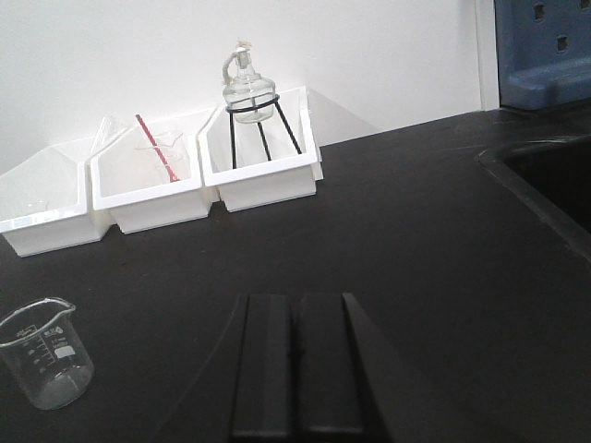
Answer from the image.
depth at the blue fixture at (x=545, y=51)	28.3 inches
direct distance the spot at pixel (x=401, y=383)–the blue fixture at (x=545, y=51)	31.2 inches
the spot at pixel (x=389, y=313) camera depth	14.9 inches
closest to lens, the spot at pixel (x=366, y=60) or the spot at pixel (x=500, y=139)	the spot at pixel (x=500, y=139)
